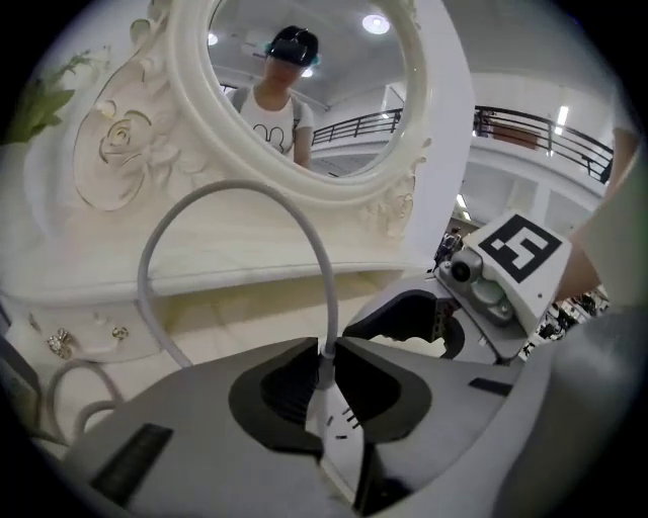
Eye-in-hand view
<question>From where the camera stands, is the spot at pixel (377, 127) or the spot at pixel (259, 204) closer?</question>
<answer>The spot at pixel (259, 204).</answer>
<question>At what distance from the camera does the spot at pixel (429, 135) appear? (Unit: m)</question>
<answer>0.296 metres.</answer>
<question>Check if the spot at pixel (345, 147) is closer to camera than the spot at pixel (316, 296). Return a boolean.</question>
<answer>False</answer>
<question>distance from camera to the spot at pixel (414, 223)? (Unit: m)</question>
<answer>0.474 metres.</answer>
